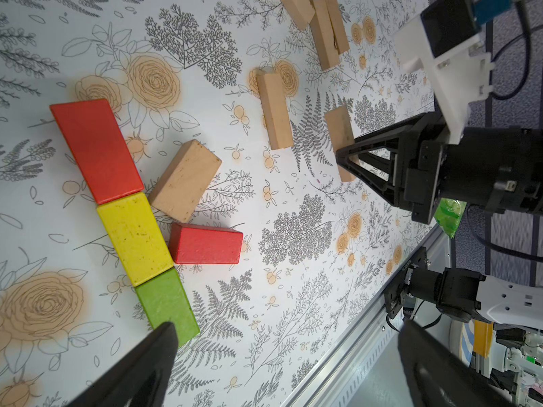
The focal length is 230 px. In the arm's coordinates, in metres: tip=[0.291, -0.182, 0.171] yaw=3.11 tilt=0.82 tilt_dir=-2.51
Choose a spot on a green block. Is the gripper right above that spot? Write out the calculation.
Green block: pixel (162, 294)
Spot straight below the gripper: (188, 267)
Error right in the image ≈ -0.019 m
Error up in the image ≈ -0.017 m
Image right, in the arm's axes = (cos(yaw), sin(yaw)) = (cos(3.11), sin(3.11)) = (-1.000, 0.032)
Image up, in the arm's axes = (-sin(yaw), cos(yaw)) = (-0.032, -1.000)
Move = error right * image right + error up * image up = -0.019 * (-1.000, 0.032) + (-0.017) * (-0.032, -1.000) = (0.020, 0.016) m
New position = tip + move = (0.291, -0.182) + (0.020, 0.016) = (0.311, -0.166) m
Length of the move = sqrt(0.020^2 + 0.016^2) = 0.026 m
Lined up (within 0.02 m)? 0.026 >= 0.02, so no
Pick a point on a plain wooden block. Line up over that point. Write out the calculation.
Plain wooden block: pixel (175, 195)
Spot straight below the gripper: (188, 267)
Error right in the image ≈ -0.011 m
Error up in the image ≈ 0.055 m
Image right, in the arm's axes = (cos(yaw), sin(yaw)) = (cos(3.11), sin(3.11)) = (-1.000, 0.032)
Image up, in the arm's axes = (-sin(yaw), cos(yaw)) = (-0.032, -1.000)
Move = error right * image right + error up * image up = -0.011 * (-1.000, 0.032) + 0.055 * (-0.032, -1.000) = (0.009, -0.055) m
New position = tip + move = (0.291, -0.182) + (0.009, -0.055) = (0.300, -0.237) m
Length of the move = sqrt(0.009^2 + (-0.055)^2) = 0.056 m
Lined up before moving (within 0.02 m)? 0.056 >= 0.02, so no
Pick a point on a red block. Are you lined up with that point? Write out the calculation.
Red block: pixel (87, 123)
Spot straight below the gripper: (188, 267)
Error right in the image ≈ -0.063 m
Error up in the image ≈ 0.096 m
Image right, in the arm's axes = (cos(yaw), sin(yaw)) = (cos(3.11), sin(3.11)) = (-1.000, 0.032)
Image up, in the arm's axes = (-sin(yaw), cos(yaw)) = (-0.032, -1.000)
Move = error right * image right + error up * image up = -0.063 * (-1.000, 0.032) + 0.096 * (-0.032, -1.000) = (0.060, -0.098) m
New position = tip + move = (0.291, -0.182) + (0.060, -0.098) = (0.351, -0.280) m
Length of the move = sqrt(0.060^2 + (-0.098)^2) = 0.115 m
Lined up (within 0.02 m)? 0.115 >= 0.02, so no
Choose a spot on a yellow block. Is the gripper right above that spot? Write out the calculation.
Yellow block: pixel (126, 215)
Spot straight below the gripper: (188, 267)
Error right in the image ≈ -0.042 m
Error up in the image ≈ 0.042 m
Image right, in the arm's axes = (cos(yaw), sin(yaw)) = (cos(3.11), sin(3.11)) = (-1.000, 0.032)
Image up, in the arm's axes = (-sin(yaw), cos(yaw)) = (-0.032, -1.000)
Move = error right * image right + error up * image up = -0.042 * (-1.000, 0.032) + 0.042 * (-0.032, -1.000) = (0.041, -0.043) m
New position = tip + move = (0.291, -0.182) + (0.041, -0.043) = (0.332, -0.225) m
Length of the move = sqrt(0.041^2 + (-0.043)^2) = 0.059 m
Lined up (within 0.02 m)? 0.059 >= 0.02, so no
